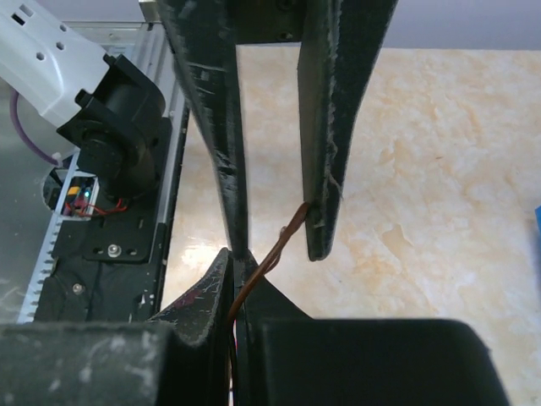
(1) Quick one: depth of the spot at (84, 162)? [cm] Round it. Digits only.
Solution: 32
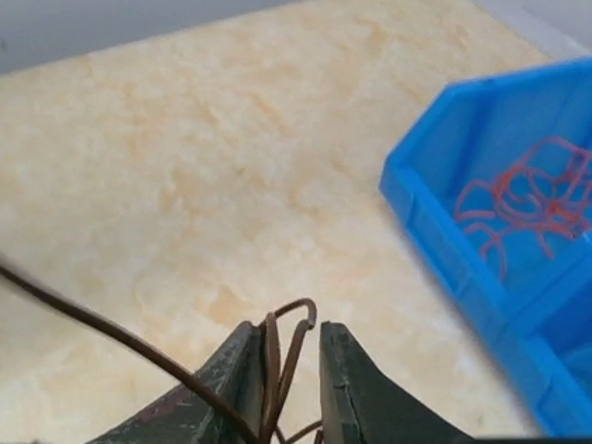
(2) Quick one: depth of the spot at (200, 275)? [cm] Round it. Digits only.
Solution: 43
